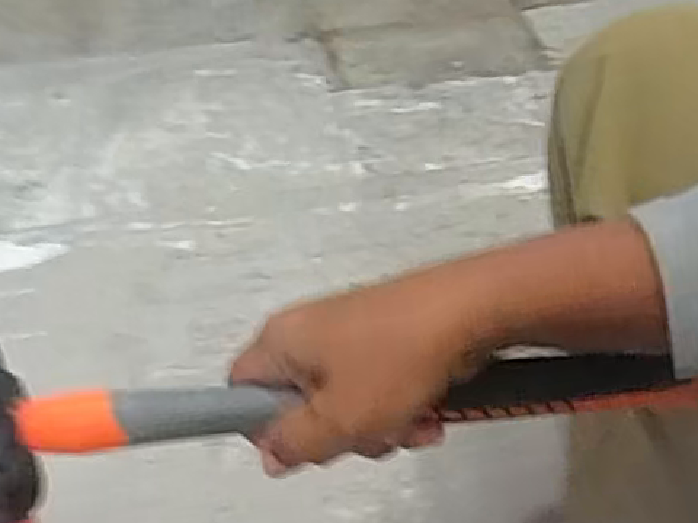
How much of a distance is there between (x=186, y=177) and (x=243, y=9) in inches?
13.68

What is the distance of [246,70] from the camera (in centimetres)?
108.5

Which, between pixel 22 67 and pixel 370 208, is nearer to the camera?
pixel 370 208

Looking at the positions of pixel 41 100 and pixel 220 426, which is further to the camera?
pixel 41 100

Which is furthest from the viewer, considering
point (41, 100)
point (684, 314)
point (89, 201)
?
point (41, 100)

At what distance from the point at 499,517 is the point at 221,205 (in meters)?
0.446

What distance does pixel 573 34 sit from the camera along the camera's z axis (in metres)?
1.139

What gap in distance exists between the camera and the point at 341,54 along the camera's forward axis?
111.8cm

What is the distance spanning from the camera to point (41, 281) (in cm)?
84.8

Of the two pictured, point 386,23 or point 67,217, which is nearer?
point 67,217

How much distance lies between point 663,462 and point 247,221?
0.509 metres

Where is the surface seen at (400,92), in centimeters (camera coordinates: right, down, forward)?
(6.5, -21.1, 104.7)

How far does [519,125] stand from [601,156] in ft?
1.855

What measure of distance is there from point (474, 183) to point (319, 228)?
0.189 metres

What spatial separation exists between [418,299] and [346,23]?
2.890 ft

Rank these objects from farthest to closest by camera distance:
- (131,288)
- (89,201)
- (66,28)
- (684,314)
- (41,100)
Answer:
(66,28) → (41,100) → (89,201) → (131,288) → (684,314)

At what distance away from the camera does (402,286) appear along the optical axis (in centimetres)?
35.7

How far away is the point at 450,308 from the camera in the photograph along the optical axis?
350 millimetres

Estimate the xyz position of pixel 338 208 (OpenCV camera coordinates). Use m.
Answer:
(-0.011, -0.057, 0.911)

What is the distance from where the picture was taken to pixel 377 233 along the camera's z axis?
0.887 meters

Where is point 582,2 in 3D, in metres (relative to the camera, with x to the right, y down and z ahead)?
(0.337, -0.375, 1.198)

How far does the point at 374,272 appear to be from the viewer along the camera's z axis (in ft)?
2.799

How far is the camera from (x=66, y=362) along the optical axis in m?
0.776
